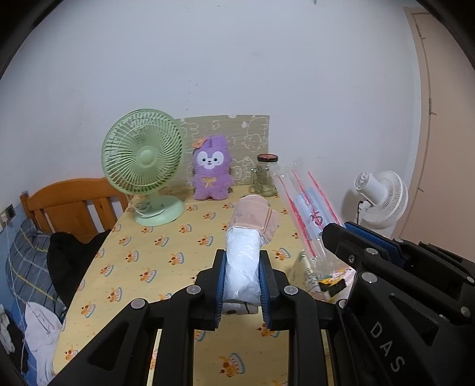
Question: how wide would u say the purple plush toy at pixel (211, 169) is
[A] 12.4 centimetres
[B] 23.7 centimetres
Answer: A

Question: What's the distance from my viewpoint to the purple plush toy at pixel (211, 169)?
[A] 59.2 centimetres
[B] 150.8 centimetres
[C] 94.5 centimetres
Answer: A

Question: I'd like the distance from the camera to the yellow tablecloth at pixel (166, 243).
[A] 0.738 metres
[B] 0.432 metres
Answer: B

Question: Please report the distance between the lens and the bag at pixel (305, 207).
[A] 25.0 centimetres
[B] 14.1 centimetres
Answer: B

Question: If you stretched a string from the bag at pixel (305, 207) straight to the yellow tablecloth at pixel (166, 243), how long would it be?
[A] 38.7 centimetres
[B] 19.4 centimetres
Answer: A

